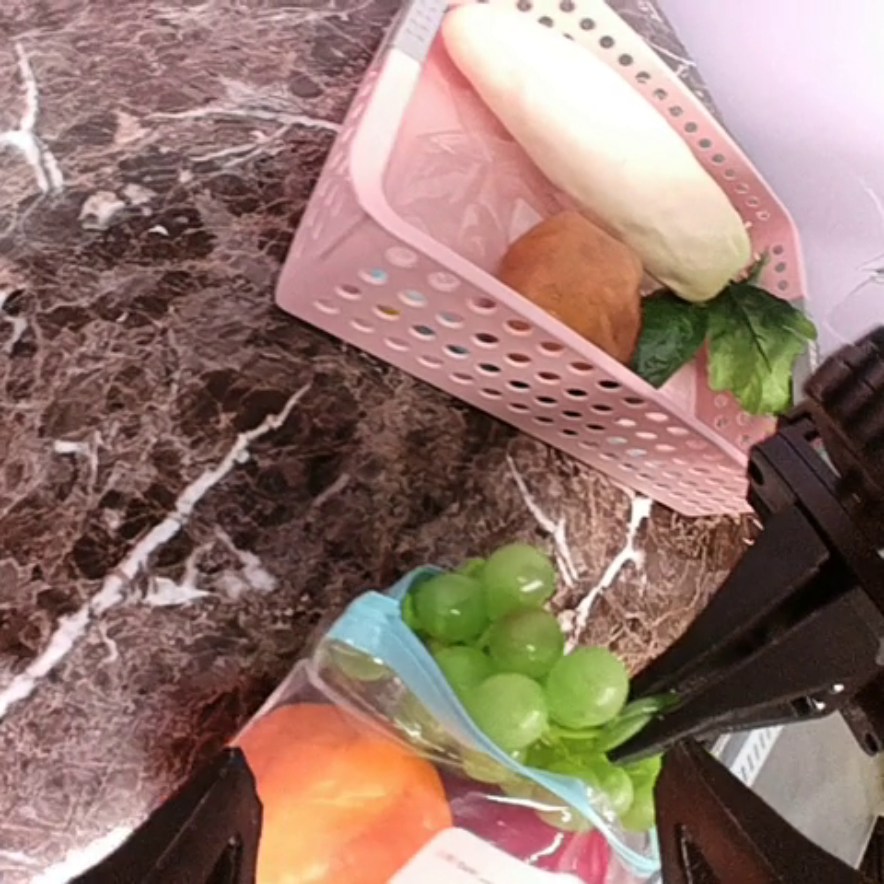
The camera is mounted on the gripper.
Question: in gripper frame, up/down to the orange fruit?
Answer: 46 mm down

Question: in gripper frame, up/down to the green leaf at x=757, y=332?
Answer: 13 mm up

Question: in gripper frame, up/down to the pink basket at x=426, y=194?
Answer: 80 mm up

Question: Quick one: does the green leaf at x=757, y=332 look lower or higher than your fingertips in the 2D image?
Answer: higher

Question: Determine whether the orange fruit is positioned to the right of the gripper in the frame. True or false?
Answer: false

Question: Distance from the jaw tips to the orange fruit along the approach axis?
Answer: 25 mm

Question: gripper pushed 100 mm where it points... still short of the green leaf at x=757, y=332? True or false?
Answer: true

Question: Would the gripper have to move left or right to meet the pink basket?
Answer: left

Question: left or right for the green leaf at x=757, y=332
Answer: right

